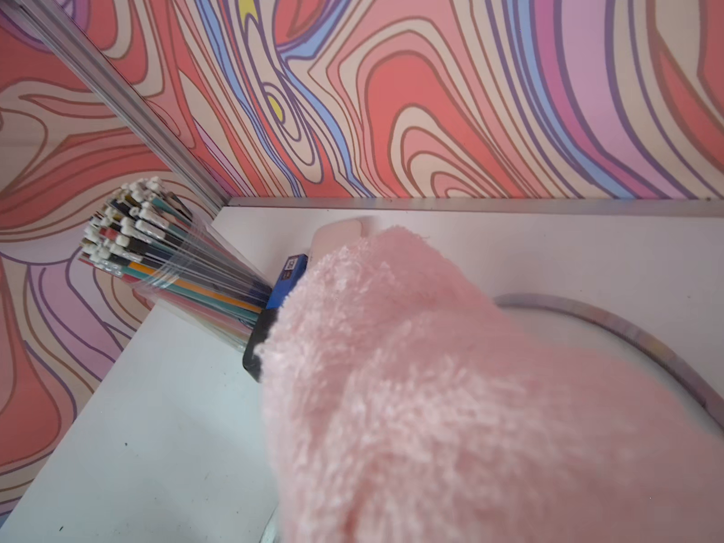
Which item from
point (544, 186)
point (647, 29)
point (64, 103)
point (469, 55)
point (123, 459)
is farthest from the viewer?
point (64, 103)

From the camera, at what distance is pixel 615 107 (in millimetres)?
251

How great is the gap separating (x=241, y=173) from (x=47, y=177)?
10.26 inches

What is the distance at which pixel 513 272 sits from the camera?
289mm

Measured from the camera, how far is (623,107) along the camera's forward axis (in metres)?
0.249

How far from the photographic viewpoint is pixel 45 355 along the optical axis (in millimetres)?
454

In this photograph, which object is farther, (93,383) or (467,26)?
(93,383)

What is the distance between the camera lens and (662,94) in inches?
9.16

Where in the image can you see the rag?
(437, 399)

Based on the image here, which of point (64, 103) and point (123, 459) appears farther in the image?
point (64, 103)

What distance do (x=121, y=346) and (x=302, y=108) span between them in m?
0.490

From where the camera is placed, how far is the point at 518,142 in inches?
12.05

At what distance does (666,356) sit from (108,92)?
715 mm

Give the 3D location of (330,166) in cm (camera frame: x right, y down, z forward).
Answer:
(-4.7, -14.2, 44.2)

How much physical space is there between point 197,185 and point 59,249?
226 mm

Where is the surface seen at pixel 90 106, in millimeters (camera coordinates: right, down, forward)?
(-412, -234, 462)

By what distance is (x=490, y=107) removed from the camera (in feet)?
0.956

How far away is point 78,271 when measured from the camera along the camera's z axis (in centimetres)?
47.3
